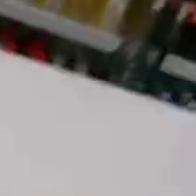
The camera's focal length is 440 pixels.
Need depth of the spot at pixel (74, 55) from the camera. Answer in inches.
50.7
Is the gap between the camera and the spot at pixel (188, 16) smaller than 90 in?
yep
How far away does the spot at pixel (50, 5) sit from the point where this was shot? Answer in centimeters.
105.6
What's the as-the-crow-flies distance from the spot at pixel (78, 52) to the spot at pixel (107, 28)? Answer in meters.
0.220
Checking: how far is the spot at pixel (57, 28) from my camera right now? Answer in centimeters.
105.7
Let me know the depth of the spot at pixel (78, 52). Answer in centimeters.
129.4
